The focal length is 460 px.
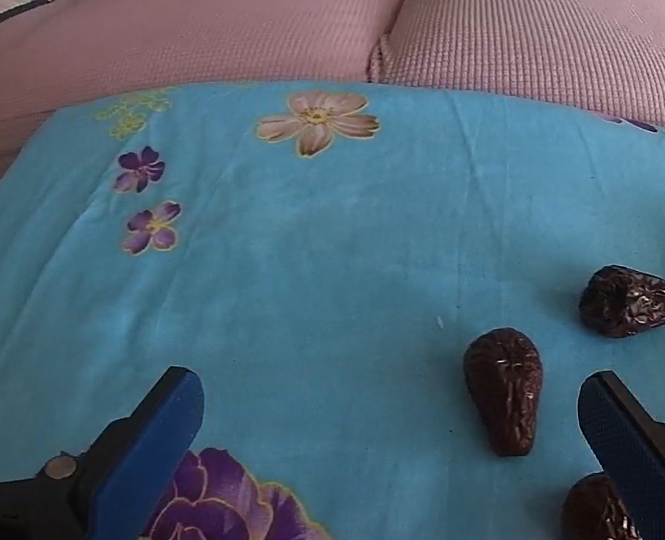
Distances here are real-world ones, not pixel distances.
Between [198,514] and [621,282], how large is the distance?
0.22m

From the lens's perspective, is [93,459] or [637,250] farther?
[637,250]

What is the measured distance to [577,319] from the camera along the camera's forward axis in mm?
205

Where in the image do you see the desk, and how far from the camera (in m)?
(306,279), 0.237 m

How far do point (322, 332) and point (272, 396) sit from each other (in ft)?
0.13

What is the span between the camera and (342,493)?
17.0 centimetres

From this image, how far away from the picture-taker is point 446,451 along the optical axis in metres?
0.18

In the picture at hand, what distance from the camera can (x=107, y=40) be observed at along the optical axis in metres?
0.50

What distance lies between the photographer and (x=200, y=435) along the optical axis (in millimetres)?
191

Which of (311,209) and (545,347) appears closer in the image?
(545,347)

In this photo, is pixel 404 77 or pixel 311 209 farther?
pixel 404 77

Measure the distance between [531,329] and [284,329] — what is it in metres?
0.12

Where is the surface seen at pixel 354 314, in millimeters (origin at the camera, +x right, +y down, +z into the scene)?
(11, 22, 222)

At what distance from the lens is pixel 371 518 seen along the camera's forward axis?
163 millimetres

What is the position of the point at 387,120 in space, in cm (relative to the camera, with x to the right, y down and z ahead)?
(3.9, -10.7, 31.2)

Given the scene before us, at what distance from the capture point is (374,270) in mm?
237

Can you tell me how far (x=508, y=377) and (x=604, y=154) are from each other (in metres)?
0.20

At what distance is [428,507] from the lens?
0.16 metres
